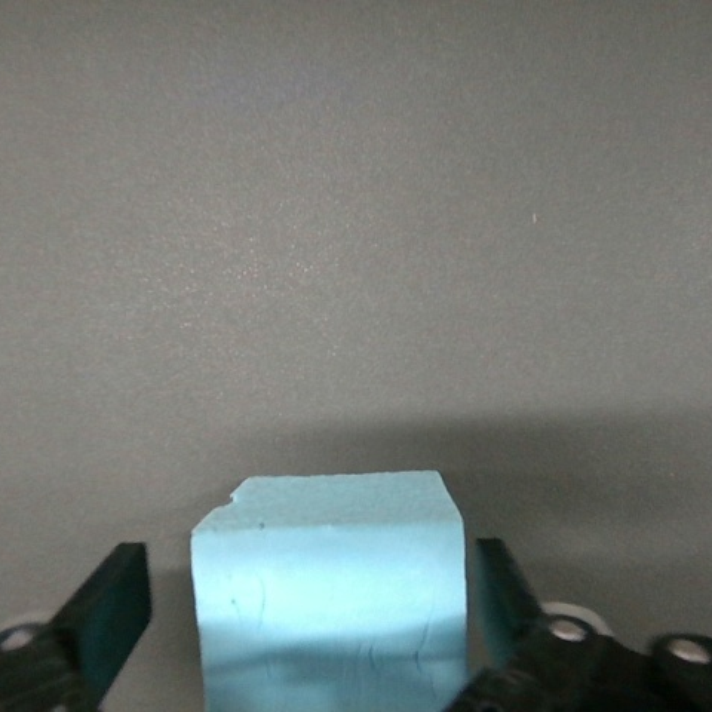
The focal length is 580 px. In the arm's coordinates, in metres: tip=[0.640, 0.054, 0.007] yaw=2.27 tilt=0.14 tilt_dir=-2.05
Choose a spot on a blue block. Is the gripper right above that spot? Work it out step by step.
Blue block: at (328, 586)
Going straight down, the gripper lands at: (314, 579)
Offset right in the picture: about 0.009 m
Offset up in the picture: about 0.015 m
Picture right, in the arm's axes = (cos(yaw), sin(yaw)) = (cos(2.27), sin(2.27)) = (-0.644, 0.765)
Picture up, in the arm's axes = (-sin(yaw), cos(yaw)) = (-0.765, -0.644)
Move = offset right * picture right + offset up * picture up = 0.009 * (-0.644, 0.765) + 0.015 * (-0.765, -0.644) = (-0.017, -0.003) m
New position = tip + move = (0.640, 0.054) + (-0.017, -0.003) = (0.623, 0.051) m
Distance to move = sqrt((-0.017)^2 + (-0.003)^2) = 0.017 m
Lined up (within 0.02 m)? 0.017 < 0.02, so yes
